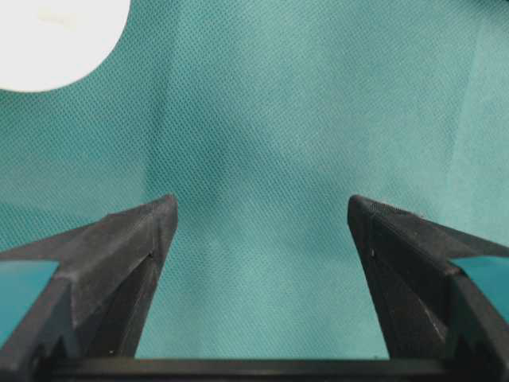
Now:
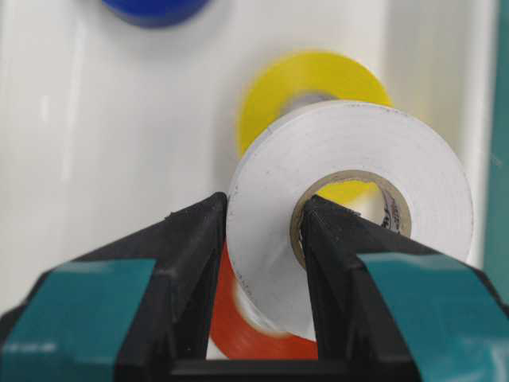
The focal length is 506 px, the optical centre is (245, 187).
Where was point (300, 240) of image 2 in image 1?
moved
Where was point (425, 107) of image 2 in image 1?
out of view
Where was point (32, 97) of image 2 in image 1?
out of view
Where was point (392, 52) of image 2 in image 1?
out of view
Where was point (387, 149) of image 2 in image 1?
out of view
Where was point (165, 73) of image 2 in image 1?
out of view
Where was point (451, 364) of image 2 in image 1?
on the gripper
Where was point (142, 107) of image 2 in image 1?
out of view
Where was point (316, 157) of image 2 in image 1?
out of view
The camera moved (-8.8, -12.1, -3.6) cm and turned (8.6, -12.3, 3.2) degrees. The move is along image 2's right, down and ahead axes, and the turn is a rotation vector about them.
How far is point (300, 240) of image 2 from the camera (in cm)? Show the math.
In image 1: it moved, so can't triangulate
Depth by eye ~ 13.3 cm
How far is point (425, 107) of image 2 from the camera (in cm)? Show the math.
In image 1: out of view, so can't triangulate
Depth by eye ~ 23.7 cm
